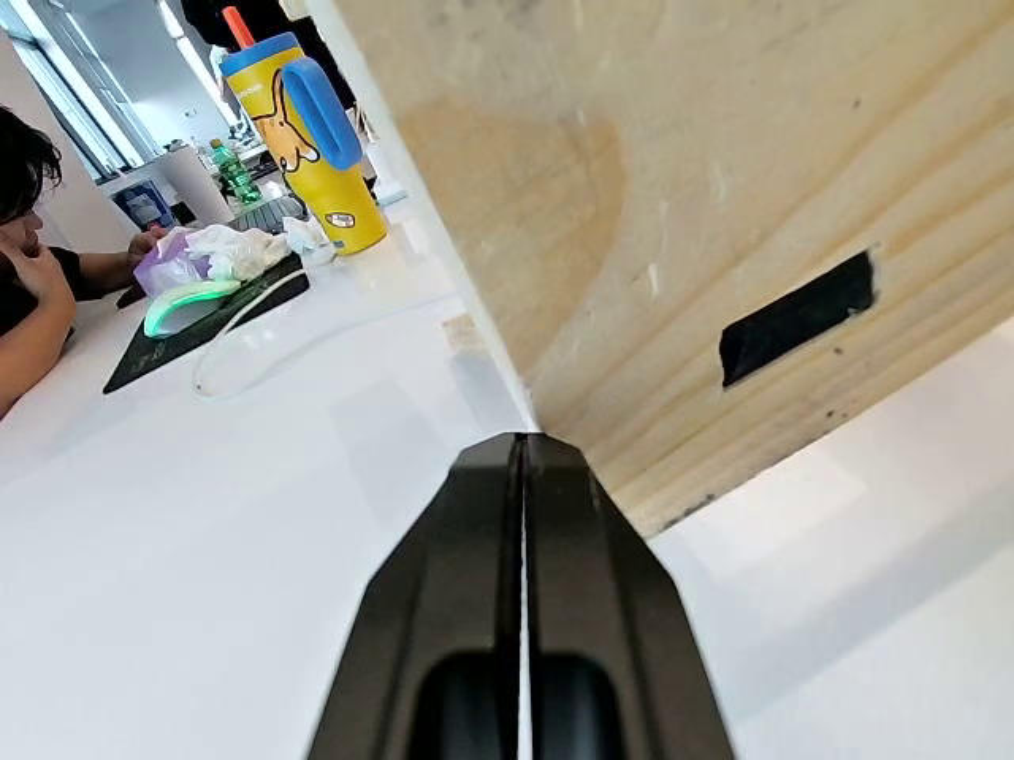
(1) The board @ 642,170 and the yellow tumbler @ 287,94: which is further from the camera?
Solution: yellow tumbler
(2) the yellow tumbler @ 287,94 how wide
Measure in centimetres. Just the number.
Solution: 9.0
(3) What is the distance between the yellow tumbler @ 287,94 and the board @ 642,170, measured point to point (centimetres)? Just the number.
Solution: 54.4
